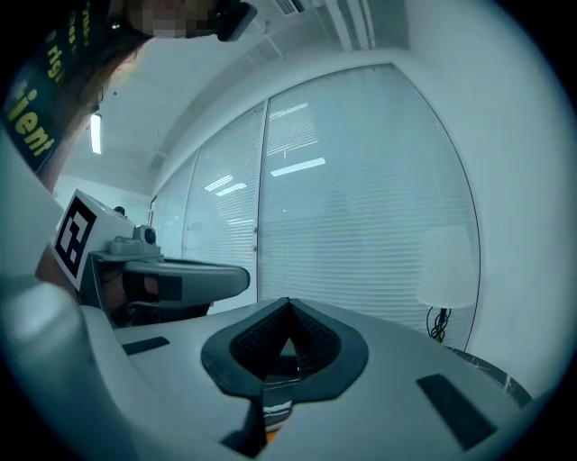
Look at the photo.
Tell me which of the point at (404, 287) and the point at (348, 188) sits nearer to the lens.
The point at (404, 287)
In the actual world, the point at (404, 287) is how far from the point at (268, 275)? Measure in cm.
64.6 centimetres
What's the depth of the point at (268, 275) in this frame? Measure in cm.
72.0 centimetres
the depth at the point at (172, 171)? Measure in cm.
195.8 centimetres
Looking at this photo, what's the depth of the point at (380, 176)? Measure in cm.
52.1 centimetres
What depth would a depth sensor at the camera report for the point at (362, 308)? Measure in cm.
48.5 centimetres
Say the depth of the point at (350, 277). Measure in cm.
53.2 centimetres
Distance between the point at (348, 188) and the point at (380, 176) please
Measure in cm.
15.5 centimetres
